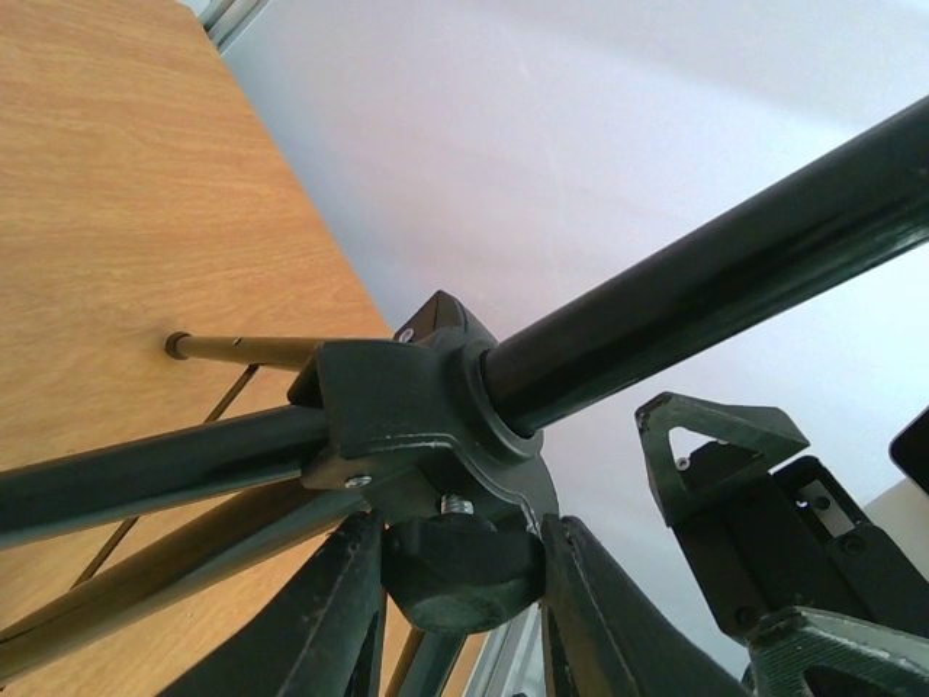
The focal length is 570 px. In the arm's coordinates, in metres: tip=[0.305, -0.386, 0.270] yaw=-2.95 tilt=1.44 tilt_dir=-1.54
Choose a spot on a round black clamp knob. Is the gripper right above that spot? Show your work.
Round black clamp knob: pixel (462, 561)
Spot straight below the gripper: (463, 545)
Error right in the picture ≈ -0.007 m
Error up in the picture ≈ -0.008 m
Picture right, in the arm's axes = (cos(yaw), sin(yaw)) = (cos(-2.95), sin(-2.95)) = (-0.982, -0.190)
Picture up, in the arm's axes = (-sin(yaw), cos(yaw)) = (0.190, -0.982)
Move = error right × picture right + error up × picture up = -0.007 × (-0.982, -0.190) + (-0.008) × (0.190, -0.982) = (0.005, 0.009) m
Target = tip + move = (0.305, -0.386) + (0.005, 0.009) = (0.310, -0.377) m
Distance to move = √(0.005² + 0.009²) = 0.010 m
Lined up (within 0.02 m)? 0.010 < 0.02, so yes
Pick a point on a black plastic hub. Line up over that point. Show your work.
Black plastic hub: pixel (421, 423)
Spot straight below the gripper: (463, 545)
Error right in the picture ≈ -0.017 m
Error up in the picture ≈ 0.012 m
Picture right, in the arm's axes = (cos(yaw), sin(yaw)) = (cos(-2.95), sin(-2.95)) = (-0.982, -0.190)
Picture up, in the arm's axes = (-sin(yaw), cos(yaw)) = (0.190, -0.982)
Move = error right × picture right + error up × picture up = -0.017 × (-0.982, -0.190) + 0.012 × (0.190, -0.982) = (0.019, -0.009) m
Target = tip + move = (0.305, -0.386) + (0.019, -0.009) = (0.324, -0.395) m
Distance to move = √(0.019² + (-0.009)²) = 0.021 m
Lined up already (within 0.02 m)? 0.021 ≥ 0.02, so no
